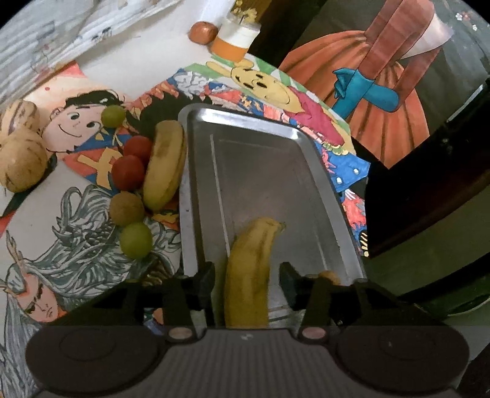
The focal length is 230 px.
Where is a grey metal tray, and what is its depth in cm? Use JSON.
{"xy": [249, 167], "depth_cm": 26.4}
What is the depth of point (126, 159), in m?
0.162
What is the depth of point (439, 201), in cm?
61.7
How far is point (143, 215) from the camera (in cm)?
16.4
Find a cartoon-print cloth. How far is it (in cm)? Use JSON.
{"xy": [208, 83], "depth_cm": 31.9}
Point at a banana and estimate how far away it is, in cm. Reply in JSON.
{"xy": [247, 268], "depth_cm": 16.5}
